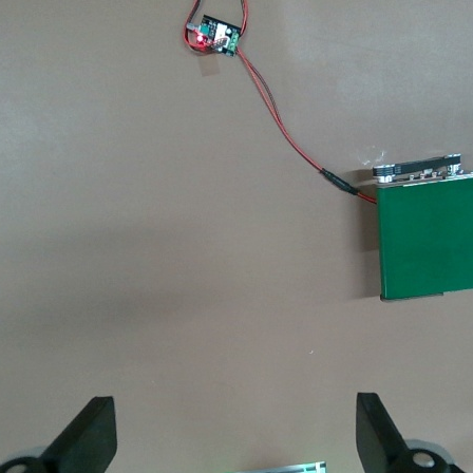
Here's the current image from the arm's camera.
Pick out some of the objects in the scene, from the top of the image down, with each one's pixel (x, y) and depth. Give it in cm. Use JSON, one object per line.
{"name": "small circuit board", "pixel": [222, 37], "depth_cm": 50.5}
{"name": "small circuit board", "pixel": [438, 167], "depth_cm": 52.6}

